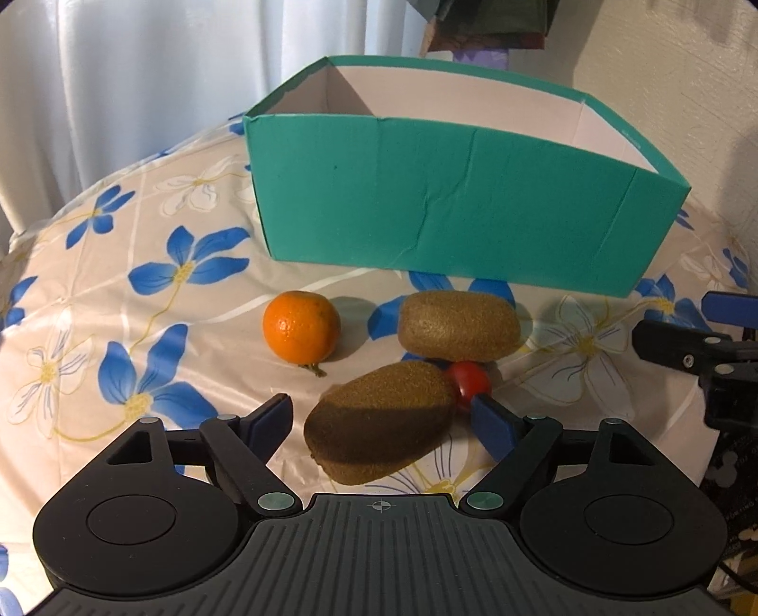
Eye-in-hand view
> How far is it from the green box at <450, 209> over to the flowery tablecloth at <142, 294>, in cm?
Looks like 22.7 centimetres.
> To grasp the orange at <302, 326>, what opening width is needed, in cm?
It measures about 4.1 centimetres.
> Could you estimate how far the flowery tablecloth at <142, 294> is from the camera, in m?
It's about 0.225 metres away.
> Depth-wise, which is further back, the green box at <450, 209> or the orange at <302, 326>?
the green box
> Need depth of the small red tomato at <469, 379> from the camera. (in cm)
About 17.0 centimetres.
